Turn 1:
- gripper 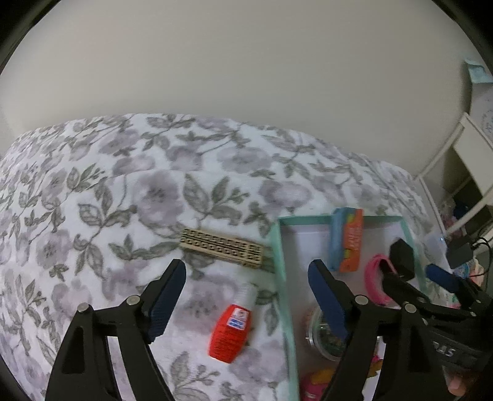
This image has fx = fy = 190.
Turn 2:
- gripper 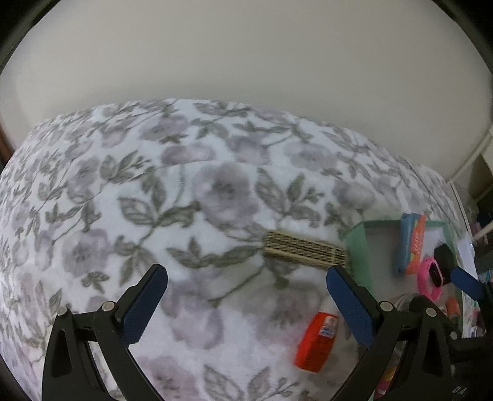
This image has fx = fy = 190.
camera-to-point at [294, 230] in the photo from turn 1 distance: 7.9in
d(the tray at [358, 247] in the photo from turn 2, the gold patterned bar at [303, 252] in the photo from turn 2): 2.2in
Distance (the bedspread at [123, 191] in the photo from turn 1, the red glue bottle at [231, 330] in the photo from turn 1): 7.7in
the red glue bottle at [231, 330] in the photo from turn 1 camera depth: 5.1in
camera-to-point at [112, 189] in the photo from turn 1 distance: 7.6in
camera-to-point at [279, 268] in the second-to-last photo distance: 6.5in
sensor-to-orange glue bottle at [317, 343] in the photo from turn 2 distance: 4.4in
